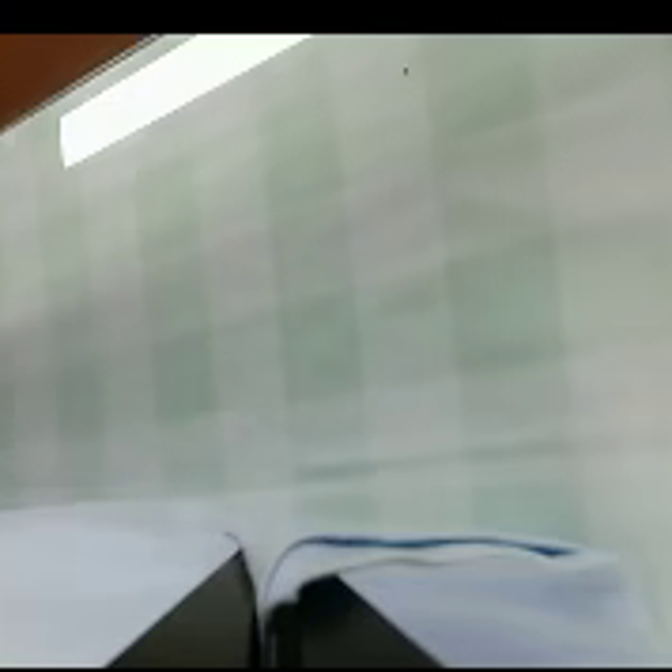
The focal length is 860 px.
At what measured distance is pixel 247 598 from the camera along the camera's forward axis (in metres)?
0.156

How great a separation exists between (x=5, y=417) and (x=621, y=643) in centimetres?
34.3

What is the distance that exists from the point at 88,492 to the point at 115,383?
0.059 metres

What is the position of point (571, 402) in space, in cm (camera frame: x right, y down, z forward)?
(7.4, 2.1, 28.1)

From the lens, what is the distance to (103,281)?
0.422m

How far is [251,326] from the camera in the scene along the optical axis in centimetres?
36.3

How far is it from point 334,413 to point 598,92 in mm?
143

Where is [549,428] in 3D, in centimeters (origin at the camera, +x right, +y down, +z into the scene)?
(6.9, 3.0, 28.5)

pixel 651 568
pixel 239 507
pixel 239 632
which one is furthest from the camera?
pixel 239 507

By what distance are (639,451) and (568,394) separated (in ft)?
0.091

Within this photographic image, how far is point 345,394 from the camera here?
333 mm

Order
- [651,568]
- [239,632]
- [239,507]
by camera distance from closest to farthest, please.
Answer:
[239,632] < [651,568] < [239,507]

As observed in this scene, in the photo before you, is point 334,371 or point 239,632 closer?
point 239,632

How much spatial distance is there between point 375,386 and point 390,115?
0.099 m

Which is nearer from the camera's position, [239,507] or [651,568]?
[651,568]

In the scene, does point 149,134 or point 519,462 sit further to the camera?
point 149,134

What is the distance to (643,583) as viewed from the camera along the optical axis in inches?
10.42

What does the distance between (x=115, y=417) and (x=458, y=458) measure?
187mm

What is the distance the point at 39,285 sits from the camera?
45.3 cm

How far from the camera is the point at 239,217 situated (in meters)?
0.368

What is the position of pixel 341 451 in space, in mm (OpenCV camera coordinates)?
(2, 45, 333)

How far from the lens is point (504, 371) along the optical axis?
0.967 feet

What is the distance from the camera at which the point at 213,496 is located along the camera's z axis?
0.372 m
